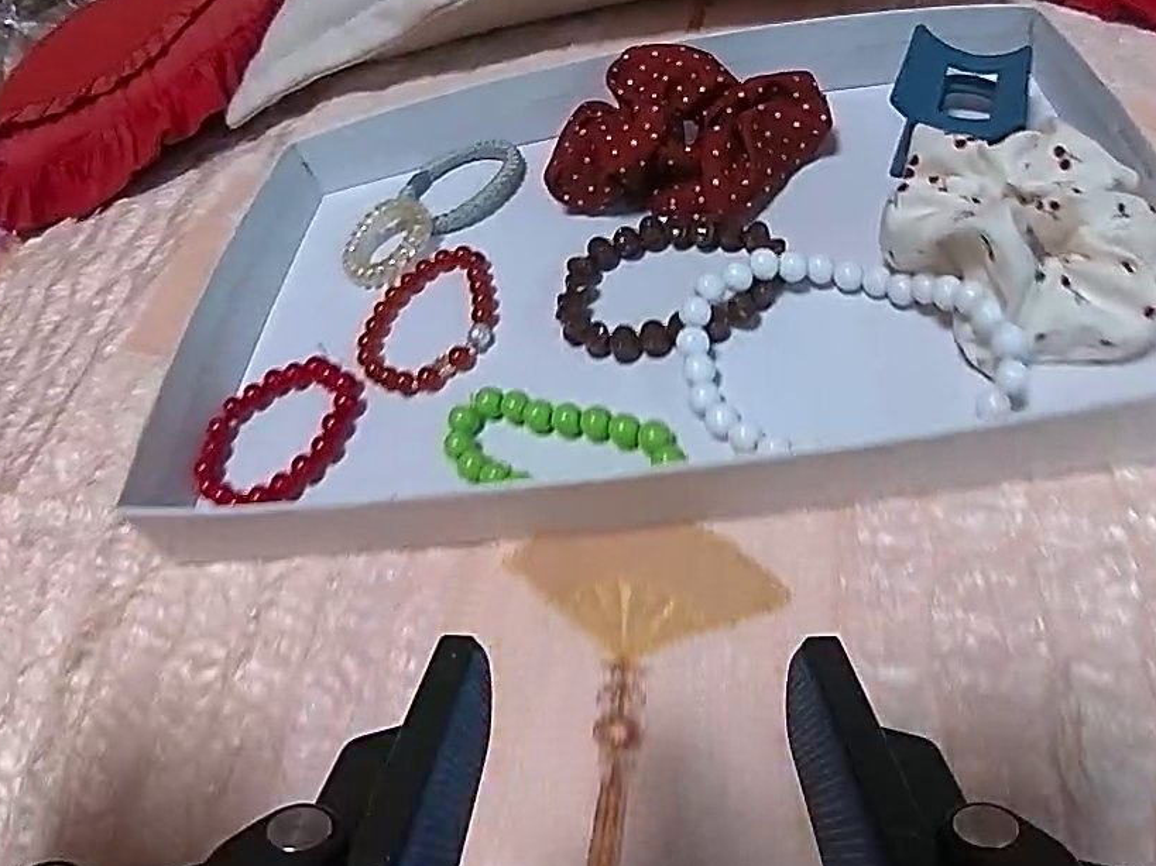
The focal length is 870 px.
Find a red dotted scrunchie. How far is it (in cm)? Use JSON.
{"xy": [627, 150], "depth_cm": 28.7}
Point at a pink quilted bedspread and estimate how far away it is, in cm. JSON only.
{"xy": [1090, 652], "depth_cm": 17.9}
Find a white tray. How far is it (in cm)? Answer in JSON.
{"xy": [870, 385], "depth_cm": 24.0}
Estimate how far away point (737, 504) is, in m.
0.219
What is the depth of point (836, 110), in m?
0.327
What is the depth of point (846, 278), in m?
0.260
